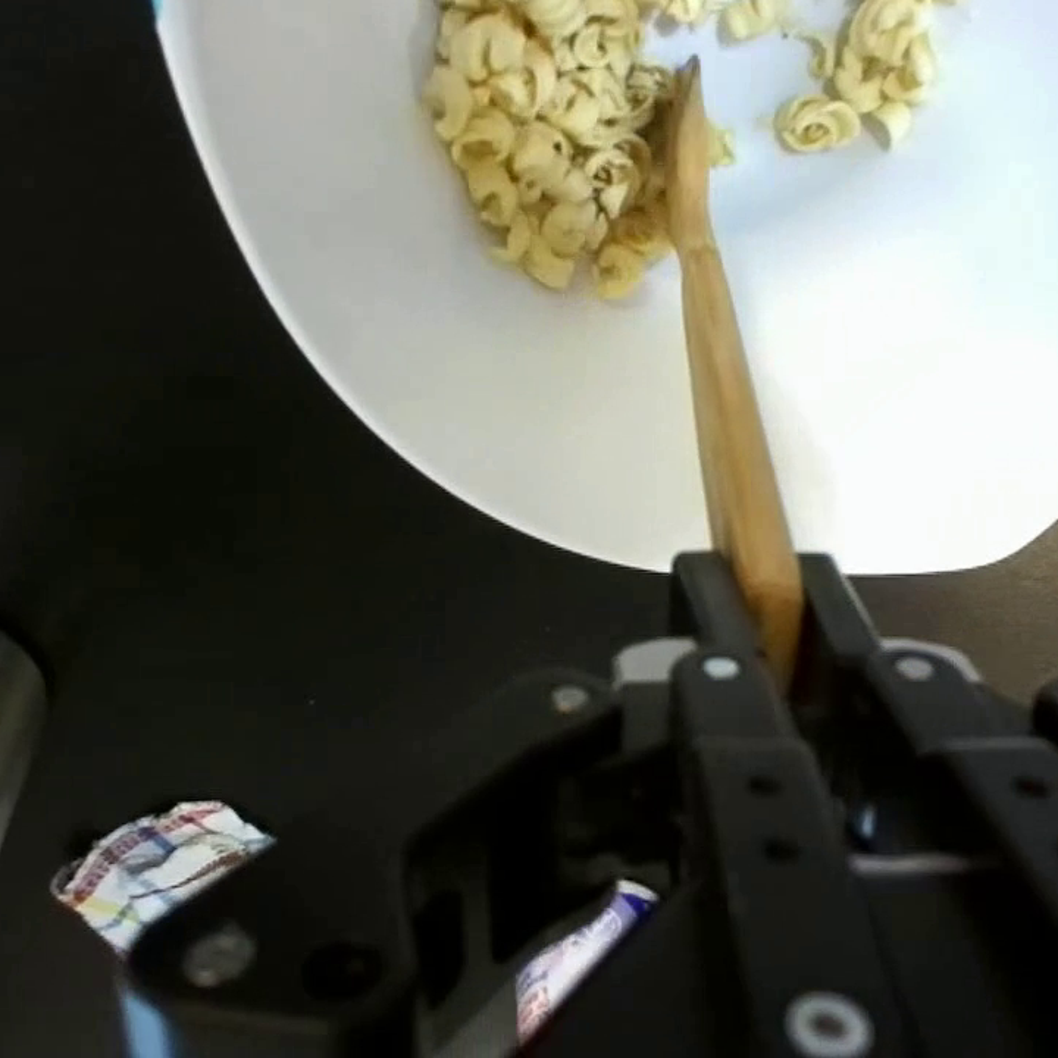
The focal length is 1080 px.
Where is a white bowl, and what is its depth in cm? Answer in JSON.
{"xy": [1004, 281], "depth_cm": 33.2}
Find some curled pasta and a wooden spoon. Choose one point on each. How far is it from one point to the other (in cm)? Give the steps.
Curled pasta: at (814, 119), depth ~ 36.1 cm
Wooden spoon: at (748, 526), depth ~ 16.8 cm
Gap in the image plane ~ 14.7 cm
Depth gap = 36.1 - 16.8 = 19.3 cm
Distance = sqrt(gap in the image plane**2 + depth gap**2) = sqrt(14.7**2 + 19.3**2) = 24.3 cm
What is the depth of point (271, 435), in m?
0.469
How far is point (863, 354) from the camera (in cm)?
36.1
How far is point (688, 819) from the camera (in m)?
0.103
